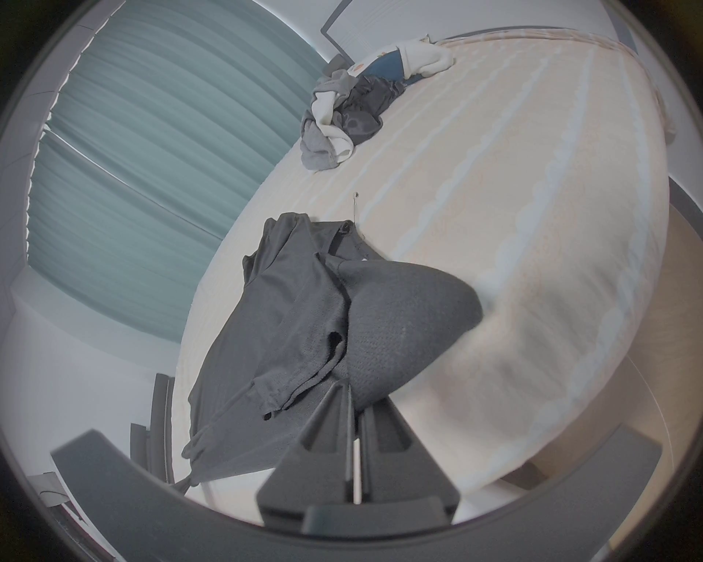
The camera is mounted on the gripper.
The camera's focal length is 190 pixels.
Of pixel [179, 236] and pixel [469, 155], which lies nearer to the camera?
pixel [469, 155]
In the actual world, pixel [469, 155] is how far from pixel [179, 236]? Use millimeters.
1952 mm
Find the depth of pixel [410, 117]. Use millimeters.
249 mm
